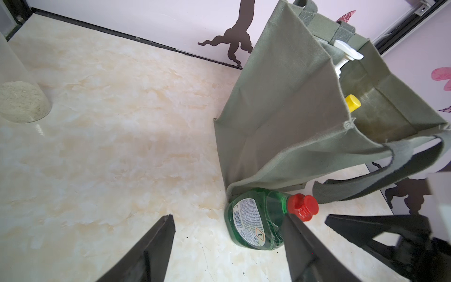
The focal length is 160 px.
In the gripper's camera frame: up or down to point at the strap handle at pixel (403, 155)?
up
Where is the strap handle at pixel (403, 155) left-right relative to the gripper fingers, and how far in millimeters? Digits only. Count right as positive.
156
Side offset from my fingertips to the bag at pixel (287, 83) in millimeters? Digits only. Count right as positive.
87
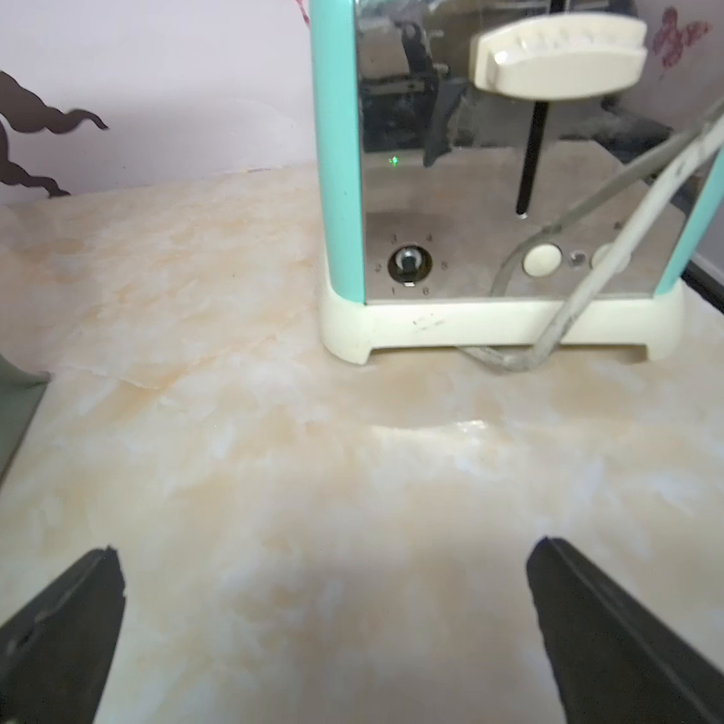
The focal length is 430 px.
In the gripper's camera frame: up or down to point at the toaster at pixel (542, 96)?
up
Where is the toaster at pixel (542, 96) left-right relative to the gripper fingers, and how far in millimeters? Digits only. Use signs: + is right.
66
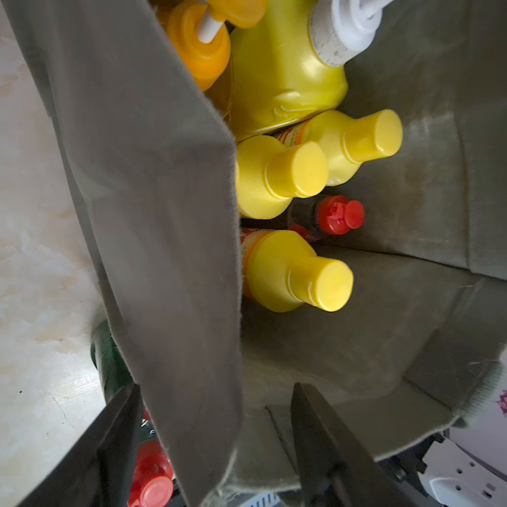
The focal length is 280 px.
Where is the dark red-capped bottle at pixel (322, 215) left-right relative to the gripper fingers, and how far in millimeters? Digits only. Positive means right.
90
